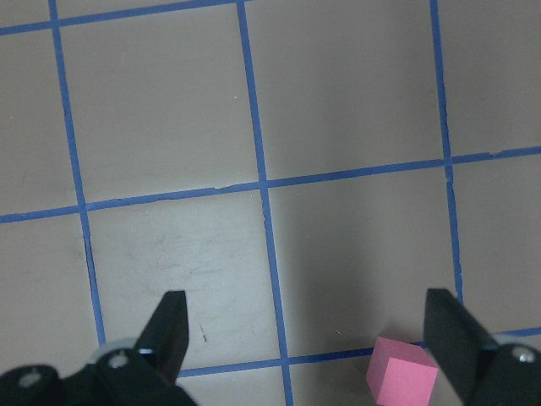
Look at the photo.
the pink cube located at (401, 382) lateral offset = 128 mm right.
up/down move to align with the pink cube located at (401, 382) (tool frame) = 233 mm down.
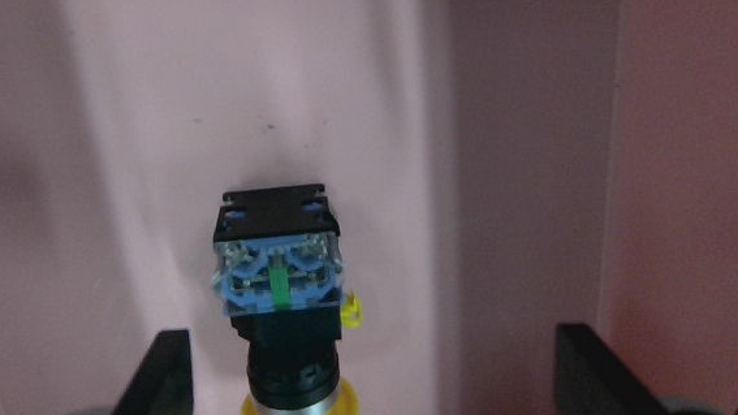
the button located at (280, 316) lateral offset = 24 mm left.
